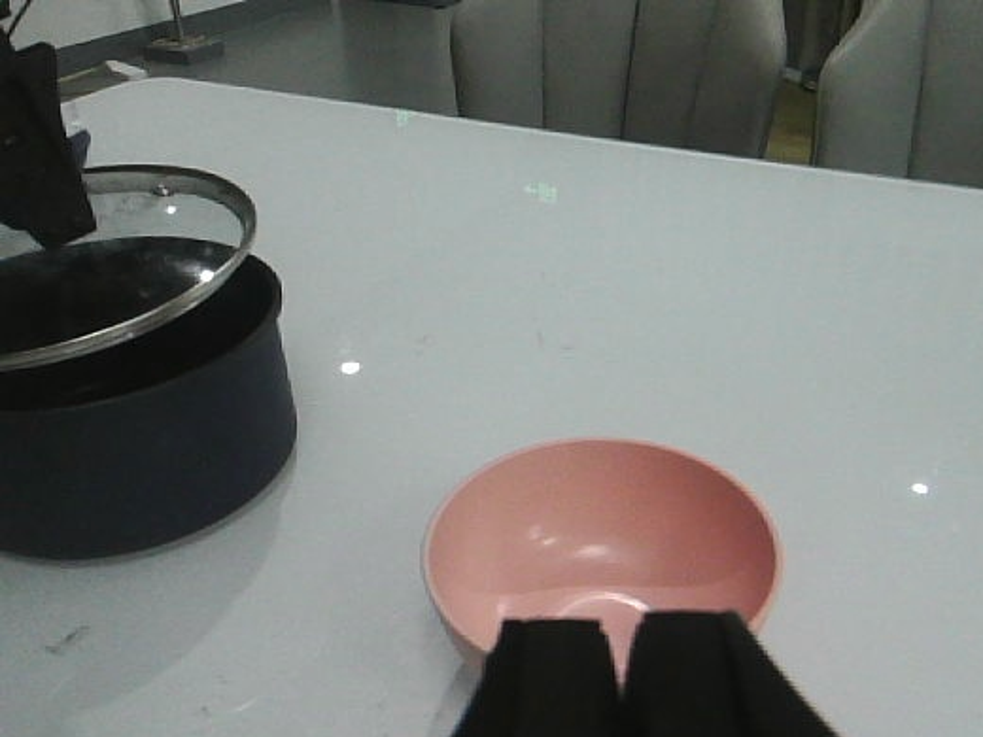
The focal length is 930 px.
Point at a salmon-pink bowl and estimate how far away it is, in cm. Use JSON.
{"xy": [607, 530], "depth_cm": 40.9}
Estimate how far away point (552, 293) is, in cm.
63.9
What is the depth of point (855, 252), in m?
0.693
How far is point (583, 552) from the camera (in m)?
0.405
